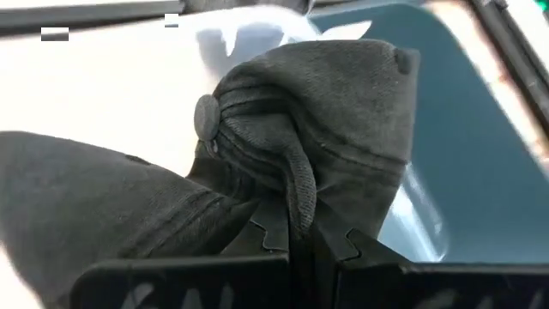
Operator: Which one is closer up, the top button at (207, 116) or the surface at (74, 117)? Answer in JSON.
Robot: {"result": "top button at (207, 116)"}
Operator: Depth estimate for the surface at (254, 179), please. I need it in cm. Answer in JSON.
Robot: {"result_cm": 10.1}
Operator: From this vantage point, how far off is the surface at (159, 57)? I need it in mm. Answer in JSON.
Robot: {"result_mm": 303}
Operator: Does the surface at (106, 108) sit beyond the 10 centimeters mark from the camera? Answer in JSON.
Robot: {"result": true}
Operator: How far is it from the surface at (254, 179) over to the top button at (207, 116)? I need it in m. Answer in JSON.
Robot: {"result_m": 0.030}
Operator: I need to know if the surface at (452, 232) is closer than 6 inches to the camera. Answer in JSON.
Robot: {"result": false}
